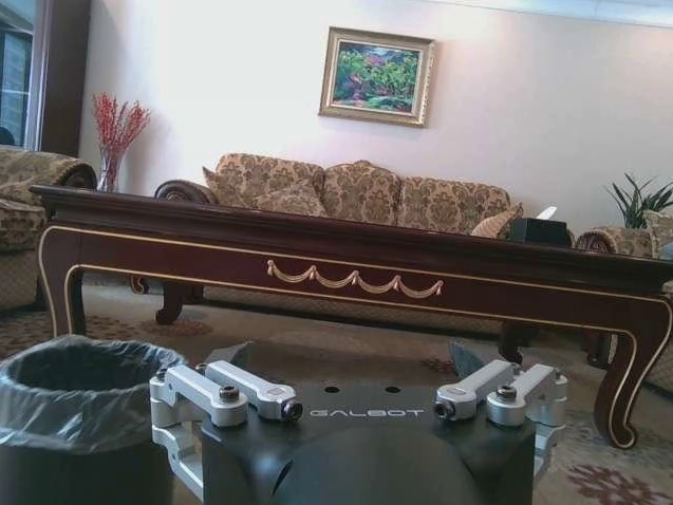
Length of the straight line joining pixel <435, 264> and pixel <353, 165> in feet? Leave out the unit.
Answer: 6.5
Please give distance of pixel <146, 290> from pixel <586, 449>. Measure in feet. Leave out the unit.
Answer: 7.3
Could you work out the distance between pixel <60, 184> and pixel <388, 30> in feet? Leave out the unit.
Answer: 8.2
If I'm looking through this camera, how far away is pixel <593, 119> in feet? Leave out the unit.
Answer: 10.2
